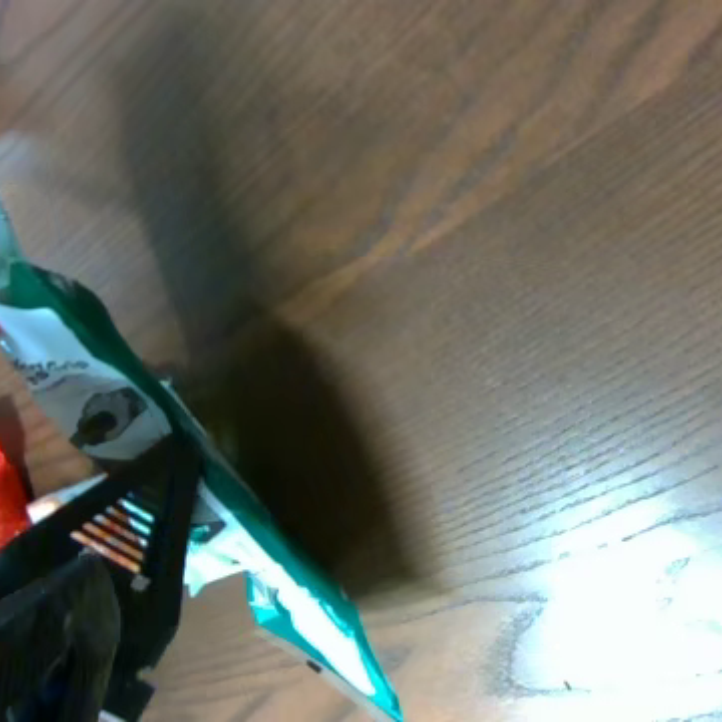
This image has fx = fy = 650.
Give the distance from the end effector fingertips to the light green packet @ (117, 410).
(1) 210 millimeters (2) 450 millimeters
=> (1)
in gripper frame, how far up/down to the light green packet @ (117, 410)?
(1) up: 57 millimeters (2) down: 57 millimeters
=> (2)
